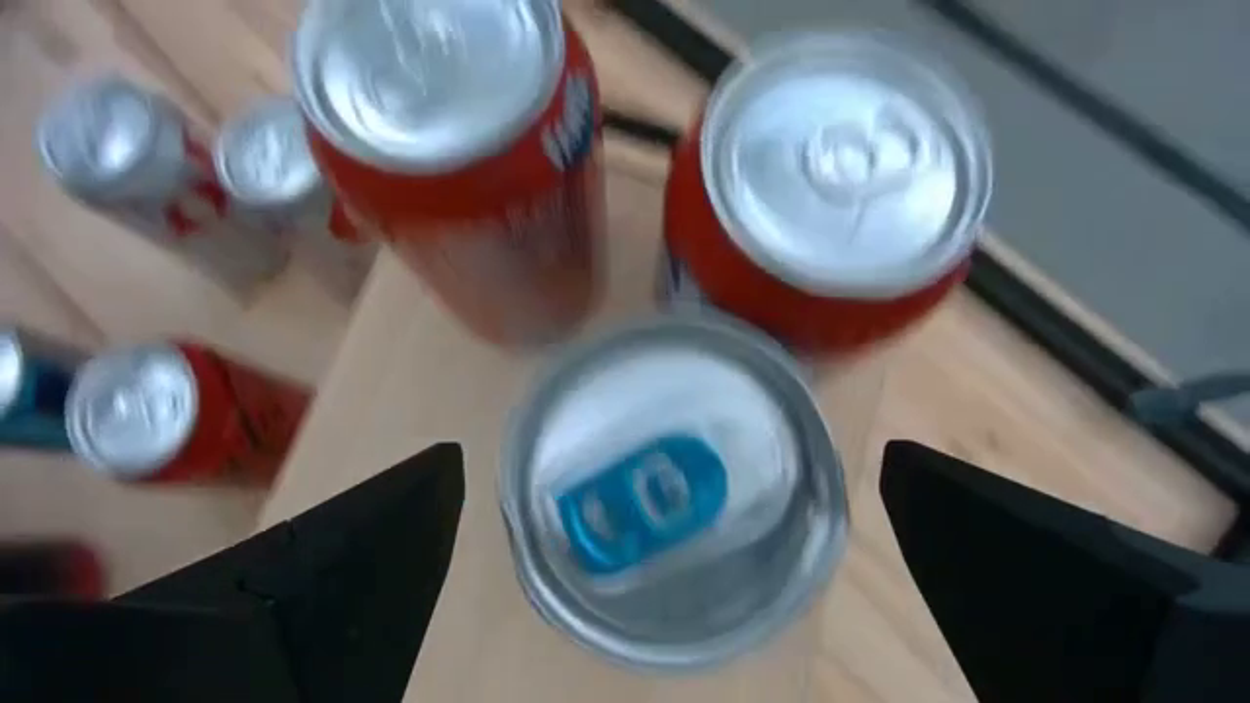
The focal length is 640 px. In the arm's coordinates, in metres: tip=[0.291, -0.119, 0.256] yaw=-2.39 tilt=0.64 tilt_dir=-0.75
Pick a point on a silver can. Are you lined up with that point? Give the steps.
Silver can: pixel (674, 489)
Where the gripper would land, going straight down: (678, 467)
Offset right in the image ≈ -0.001 m
Offset up in the image ≈ -0.004 m
Image right, in the arm's axes = (cos(yaw), sin(yaw)) = (cos(-2.39), sin(-2.39)) = (-0.731, -0.683)
Image up, in the arm's axes = (-sin(yaw), cos(yaw)) = (0.683, -0.731)
Move = offset right × image right + offset up × image up = -0.001 × (-0.731, -0.683) + (-0.004) × (0.683, -0.731) = (-0.002, 0.004) m
Target = tip + move = (0.291, -0.119) + (-0.002, 0.004) = (0.289, -0.115) m
Length of the move = √((-0.002)² + 0.004²) = 0.004 m
Lined up (within 0.02 m)? 0.004 < 0.02, so yes
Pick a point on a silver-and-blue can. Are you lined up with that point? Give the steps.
Silver-and-blue can: pixel (41, 362)
Where the gripper would land, going straight down: (678, 467)
Offset right in the image ≈ -0.254 m
Offset up in the image ≈ 0.054 m
Image right, in the arm's axes = (cos(yaw), sin(yaw)) = (cos(-2.39), sin(-2.39)) = (-0.731, -0.683)
Image up, in the arm's axes = (-sin(yaw), cos(yaw)) = (0.683, -0.731)
Move = offset right × image right + offset up × image up = -0.254 × (-0.731, -0.683) + 0.054 × (0.683, -0.731) = (0.223, 0.134) m
Target = tip + move = (0.291, -0.119) + (0.223, 0.134) = (0.514, 0.015) m
Length of the move = √(0.223² + 0.134²) = 0.260 m
Lined up (within 0.02 m)? 0.260 ≥ 0.02, so no
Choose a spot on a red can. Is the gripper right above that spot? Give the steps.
Red can: pixel (180, 416)
Where the gripper would land, going straight down: (678, 467)
Offset right in the image ≈ -0.196 m
Offset up in the image ≈ 0.032 m
Image right, in the arm's axes = (cos(yaw), sin(yaw)) = (cos(-2.39), sin(-2.39)) = (-0.731, -0.683)
Image up, in the arm's axes = (-sin(yaw), cos(yaw)) = (0.683, -0.731)
Move = offset right × image right + offset up × image up = -0.196 × (-0.731, -0.683) + 0.032 × (0.683, -0.731) = (0.165, 0.110) m
Target = tip + move = (0.291, -0.119) + (0.165, 0.110) = (0.456, -0.009) m
Length of the move = √(0.165² + 0.110²) = 0.198 m
Lined up (within 0.02 m)? 0.198 ≥ 0.02, so no
